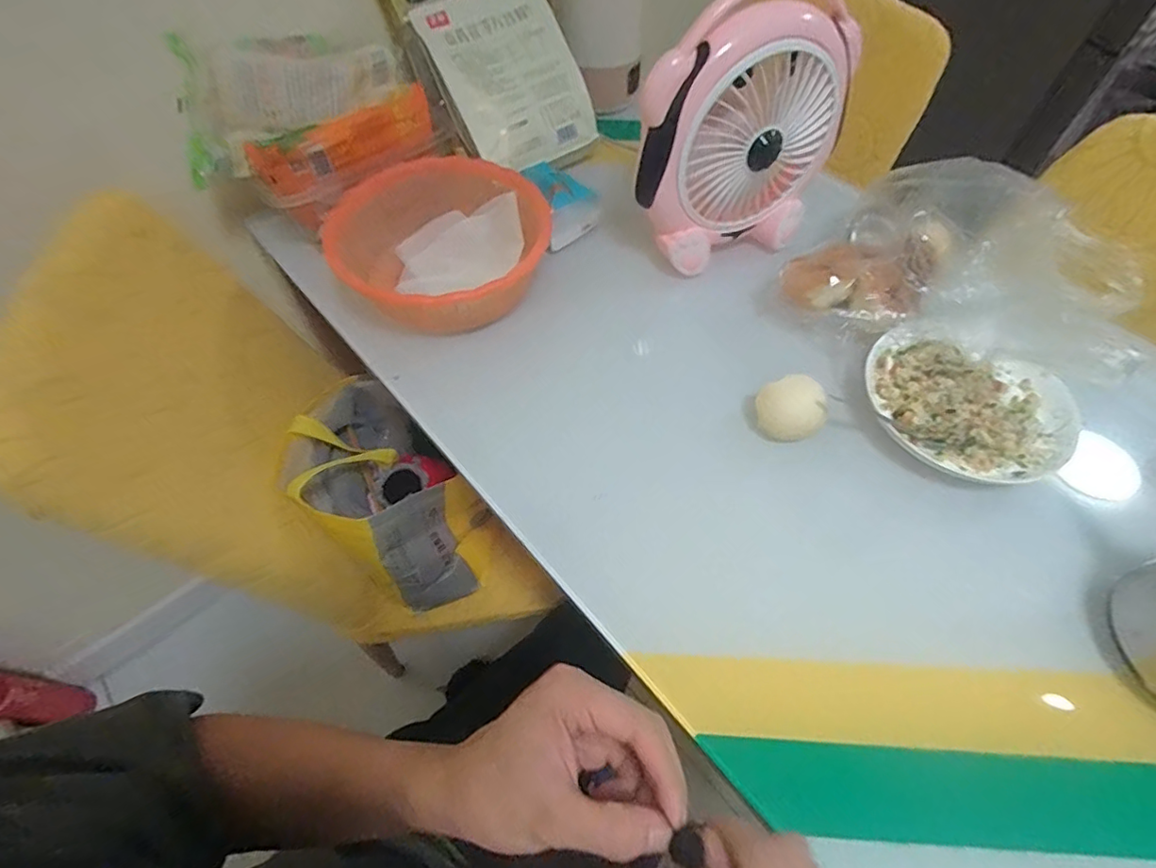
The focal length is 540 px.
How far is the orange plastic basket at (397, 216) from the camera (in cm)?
63.6
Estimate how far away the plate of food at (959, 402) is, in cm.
55.1
